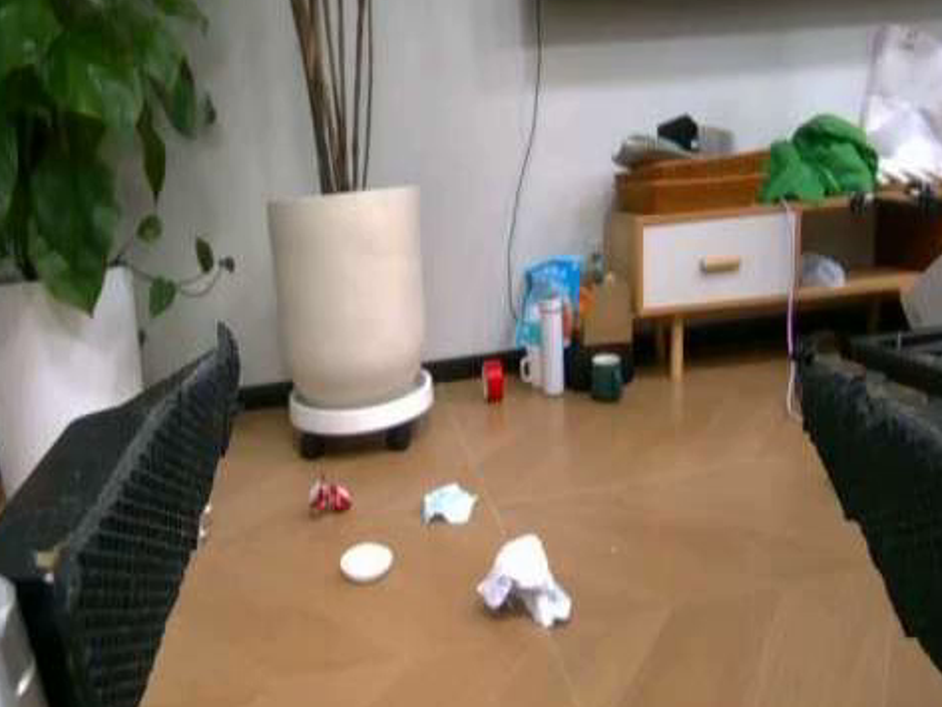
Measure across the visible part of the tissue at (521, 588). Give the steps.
True size ≈ 10.4 cm
Endpoints: (488, 606), (550, 574)
Size in the image = √((550 − 488)² + (606 − 574)²) = 70 px
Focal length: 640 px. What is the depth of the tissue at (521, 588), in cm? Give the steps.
Distance from the camera = focal length × true size / size in the image = 640 × 10.4 / 70 = 95.1 cm
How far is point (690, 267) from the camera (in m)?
1.90
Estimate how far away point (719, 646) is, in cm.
91.3
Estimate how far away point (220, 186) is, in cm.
201.0
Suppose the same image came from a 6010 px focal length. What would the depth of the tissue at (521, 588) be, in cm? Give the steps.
Distance from the camera = focal length × true size / size in the image = 6010 × 10.4 / 70 = 892.9 cm
